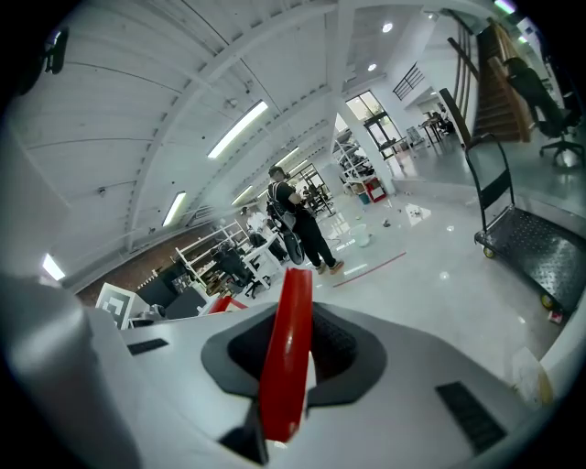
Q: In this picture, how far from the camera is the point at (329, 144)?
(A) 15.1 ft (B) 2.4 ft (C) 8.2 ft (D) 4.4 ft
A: A
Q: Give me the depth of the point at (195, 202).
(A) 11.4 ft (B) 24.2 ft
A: A
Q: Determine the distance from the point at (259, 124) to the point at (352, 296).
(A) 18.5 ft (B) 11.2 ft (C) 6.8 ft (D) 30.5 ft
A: B
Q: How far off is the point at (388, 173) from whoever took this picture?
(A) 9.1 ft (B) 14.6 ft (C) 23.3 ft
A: A
